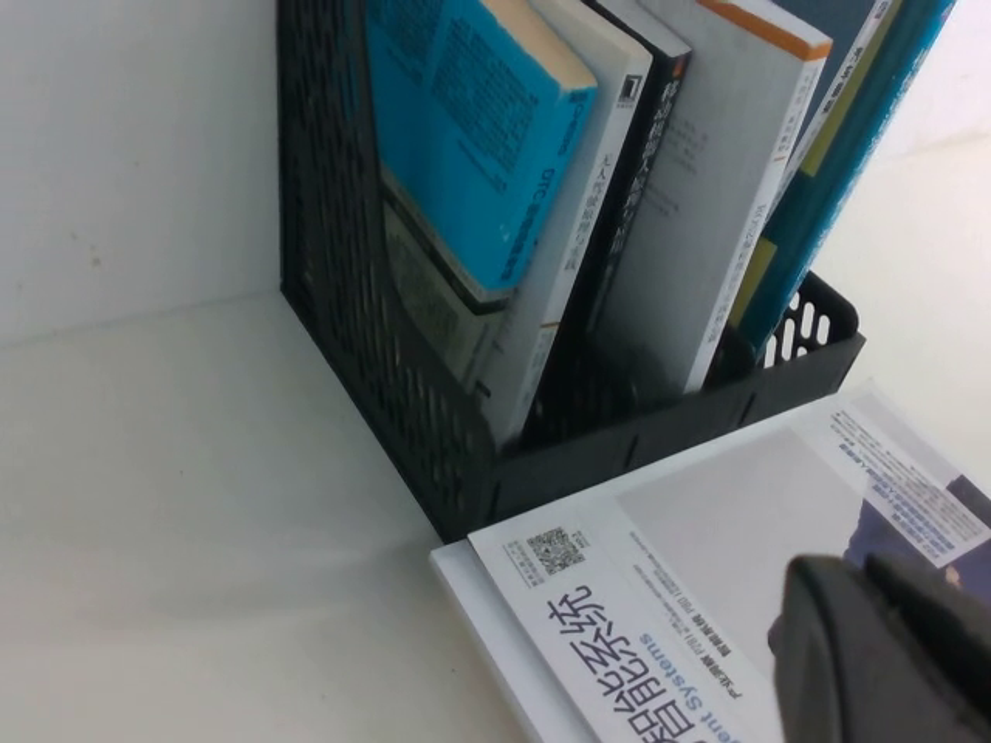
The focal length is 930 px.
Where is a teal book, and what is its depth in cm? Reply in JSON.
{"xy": [796, 231], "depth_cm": 53.5}
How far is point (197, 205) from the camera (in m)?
0.574
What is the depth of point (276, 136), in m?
0.567
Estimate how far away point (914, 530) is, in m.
0.502
